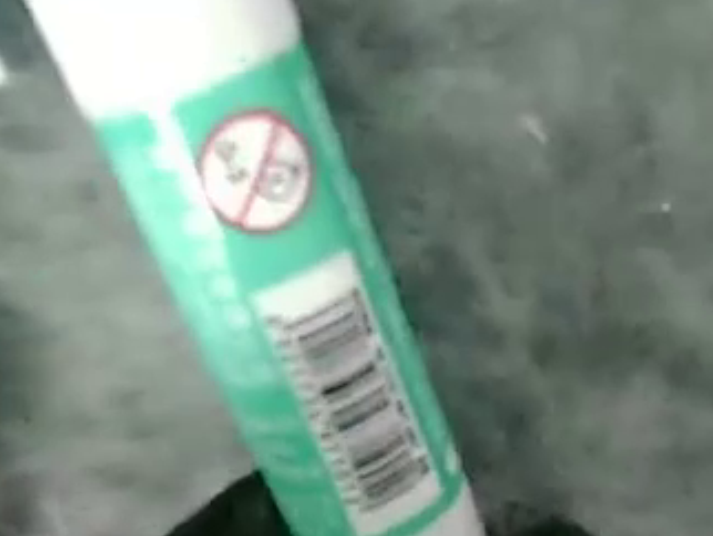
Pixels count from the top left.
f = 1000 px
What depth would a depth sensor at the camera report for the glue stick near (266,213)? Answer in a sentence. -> The glue stick near (266,213) sits about 0.090 meters away.
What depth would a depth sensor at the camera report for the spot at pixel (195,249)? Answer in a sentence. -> The spot at pixel (195,249) sits about 0.092 meters away.
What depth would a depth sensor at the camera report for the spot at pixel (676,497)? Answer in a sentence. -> The spot at pixel (676,497) sits about 0.113 meters away.
